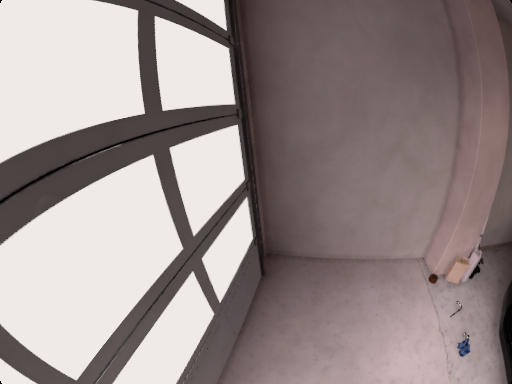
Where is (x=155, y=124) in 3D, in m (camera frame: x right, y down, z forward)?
(-0.306, -0.205, 0.504)

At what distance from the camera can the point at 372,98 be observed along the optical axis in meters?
1.11

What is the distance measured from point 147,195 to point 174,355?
0.65 m

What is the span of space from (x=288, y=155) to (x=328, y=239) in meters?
0.90

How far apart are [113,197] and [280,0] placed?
168.4cm

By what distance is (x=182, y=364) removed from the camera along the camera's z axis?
1.807ft

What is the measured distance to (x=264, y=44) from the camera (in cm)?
116.2

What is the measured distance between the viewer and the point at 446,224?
1.14m

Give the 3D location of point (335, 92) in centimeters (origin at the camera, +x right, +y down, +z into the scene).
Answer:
(58.0, -72.5, 118.7)

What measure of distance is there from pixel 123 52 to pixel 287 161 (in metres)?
1.36

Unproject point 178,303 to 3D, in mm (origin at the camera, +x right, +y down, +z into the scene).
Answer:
(-293, 422, 600)

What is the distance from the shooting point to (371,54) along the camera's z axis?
962mm

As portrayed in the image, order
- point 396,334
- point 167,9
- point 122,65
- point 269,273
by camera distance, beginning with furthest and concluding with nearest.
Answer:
point 269,273, point 396,334, point 167,9, point 122,65

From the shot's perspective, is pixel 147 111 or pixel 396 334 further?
pixel 396 334

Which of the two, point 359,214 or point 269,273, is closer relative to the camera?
point 359,214

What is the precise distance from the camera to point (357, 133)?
1.26 m

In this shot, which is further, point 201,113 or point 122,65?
point 201,113

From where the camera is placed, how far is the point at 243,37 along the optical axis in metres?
1.17

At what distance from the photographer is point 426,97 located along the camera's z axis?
0.94 m

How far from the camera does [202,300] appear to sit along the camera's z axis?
2.489 ft

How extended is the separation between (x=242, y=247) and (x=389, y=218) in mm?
1335

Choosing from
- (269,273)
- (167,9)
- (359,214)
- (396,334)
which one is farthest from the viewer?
(269,273)

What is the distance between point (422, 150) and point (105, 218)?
191.6cm
